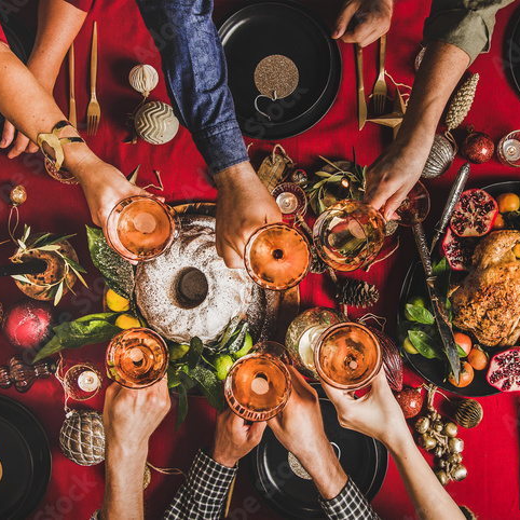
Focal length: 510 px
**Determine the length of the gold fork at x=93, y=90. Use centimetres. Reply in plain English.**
Estimated 18.6 centimetres.

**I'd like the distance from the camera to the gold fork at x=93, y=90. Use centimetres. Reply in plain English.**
Its depth is about 84.1 centimetres.

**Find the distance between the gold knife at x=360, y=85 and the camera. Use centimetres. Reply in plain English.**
Around 84.4 centimetres.

